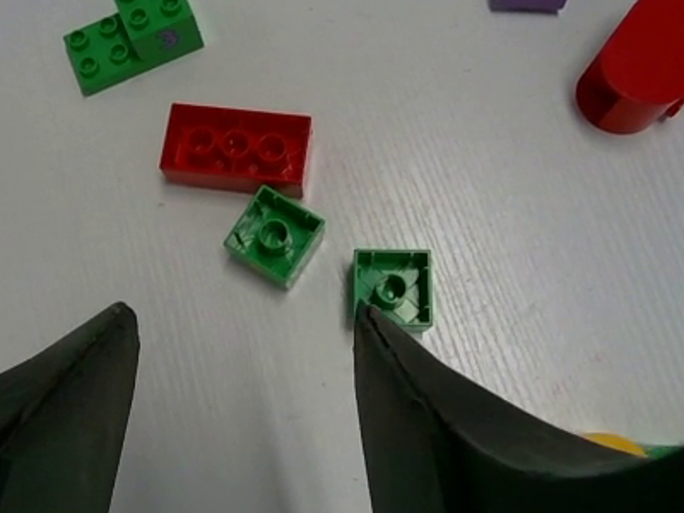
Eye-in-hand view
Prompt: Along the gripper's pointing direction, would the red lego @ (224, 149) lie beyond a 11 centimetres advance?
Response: Yes

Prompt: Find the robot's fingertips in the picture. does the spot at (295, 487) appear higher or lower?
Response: Lower

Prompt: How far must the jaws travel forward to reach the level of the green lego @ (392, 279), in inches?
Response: About 3.3 inches

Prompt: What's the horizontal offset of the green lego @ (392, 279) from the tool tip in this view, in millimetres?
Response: Right by 55 millimetres

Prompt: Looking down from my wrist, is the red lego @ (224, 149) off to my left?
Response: Yes

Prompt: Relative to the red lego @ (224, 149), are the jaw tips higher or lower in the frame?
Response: Lower

